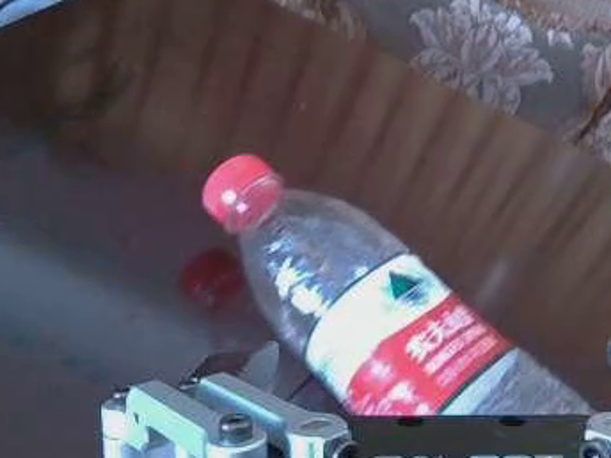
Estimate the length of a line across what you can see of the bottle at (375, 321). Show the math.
Actual size ~ 5.8 cm
Opposite edges: (323, 382), (423, 267)
Size in the image = sqrt((423 - 323)**2 + (382 - 267)**2) = 152 px
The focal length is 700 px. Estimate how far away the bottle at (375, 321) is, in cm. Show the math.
Depth = focal length * actual size / size in the image = 700 * 5.8 / 152 = 26.7 cm
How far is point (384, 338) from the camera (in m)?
0.249
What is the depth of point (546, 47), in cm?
147.1
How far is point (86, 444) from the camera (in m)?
0.236
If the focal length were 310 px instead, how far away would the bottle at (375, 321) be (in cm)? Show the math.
Depth = focal length * actual size / size in the image = 310 * 5.8 / 152 = 11.8 cm
